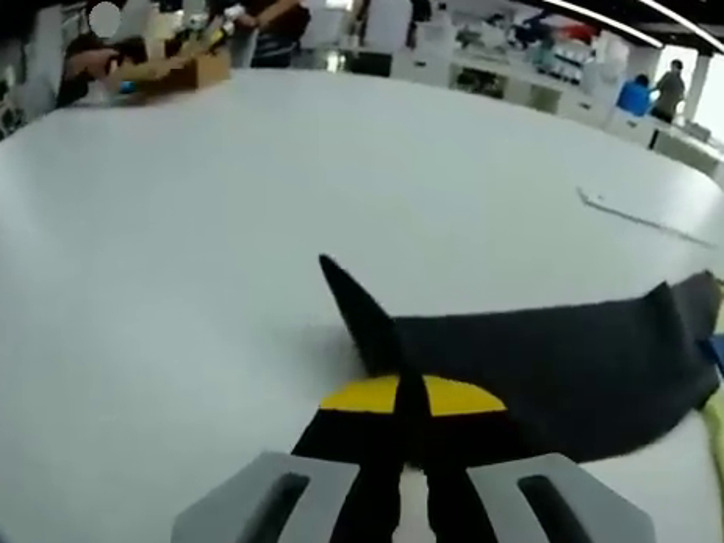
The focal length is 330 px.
1. Is the dark sleeve @ (x=552, y=370) more in the foreground than the spot at pixel (x=574, y=119)?
a. No
b. Yes
b
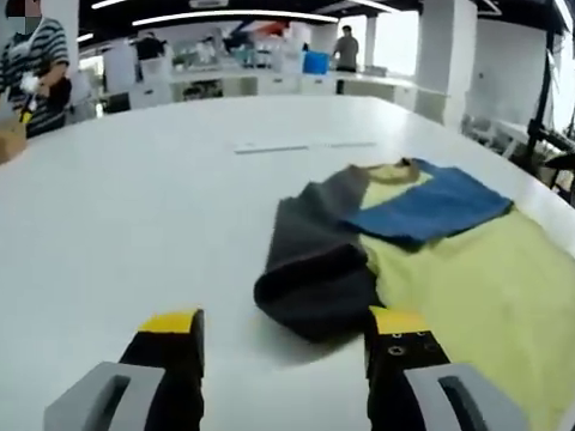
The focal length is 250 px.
2. Is the white table @ (x=106, y=223) more in the foreground than the spot at pixel (x=164, y=309)?
a. Yes
b. No
b
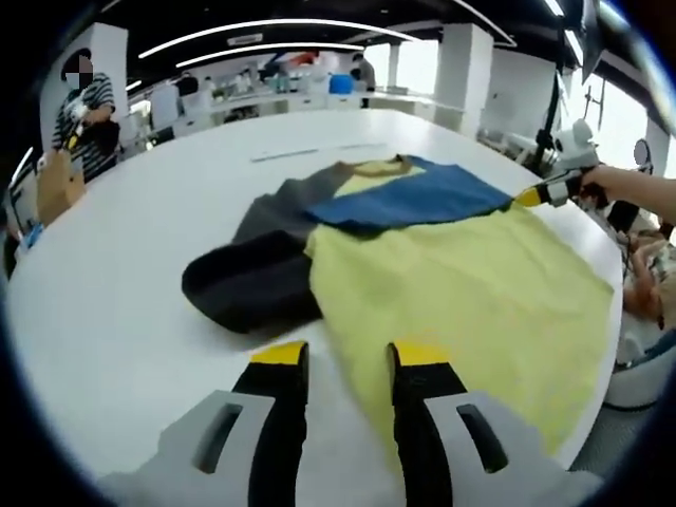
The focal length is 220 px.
3. Is the blue sleeve @ (x=418, y=198) more in the foreground than the garment @ (x=443, y=274)?
a. No
b. Yes
a
